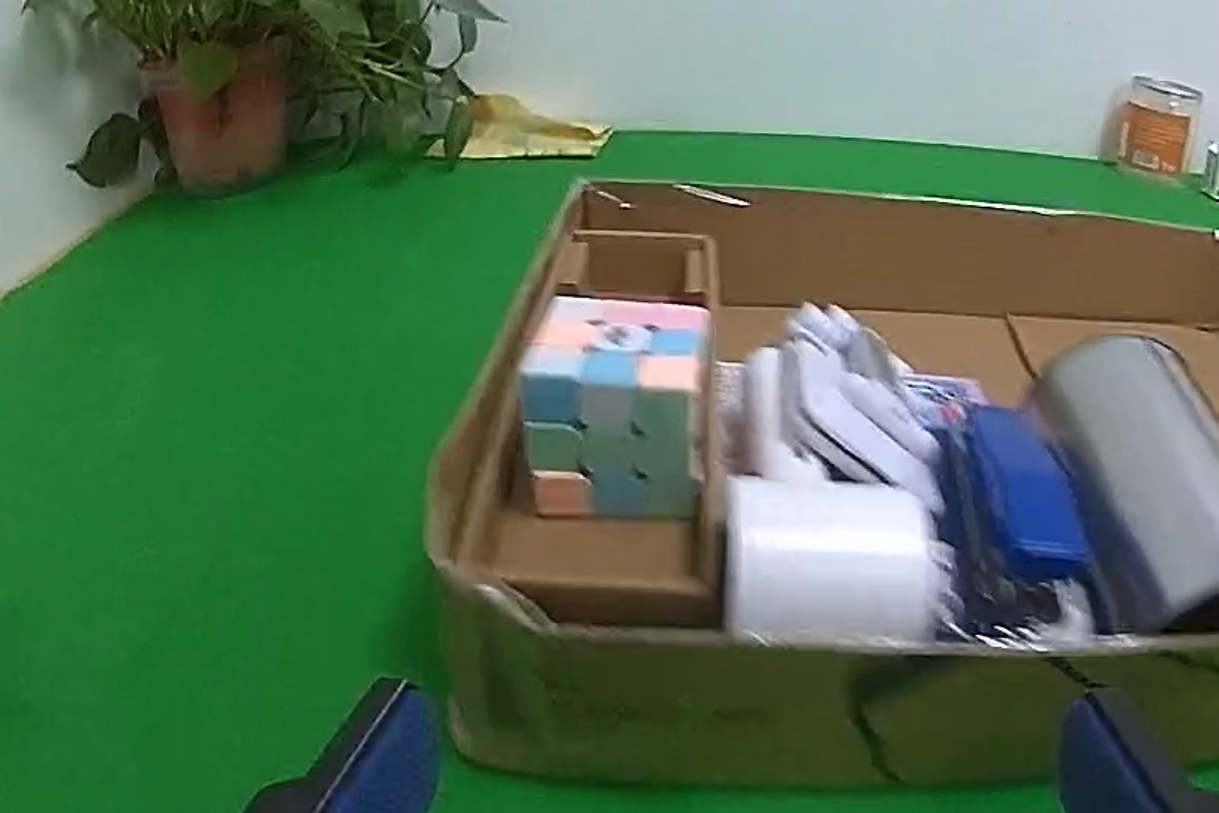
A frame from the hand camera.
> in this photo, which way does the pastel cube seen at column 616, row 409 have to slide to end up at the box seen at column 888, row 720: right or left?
Right.
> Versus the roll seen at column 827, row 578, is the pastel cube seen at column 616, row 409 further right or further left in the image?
Left.
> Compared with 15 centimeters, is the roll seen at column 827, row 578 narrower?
Yep.
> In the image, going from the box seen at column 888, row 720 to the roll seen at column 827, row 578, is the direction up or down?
Up.
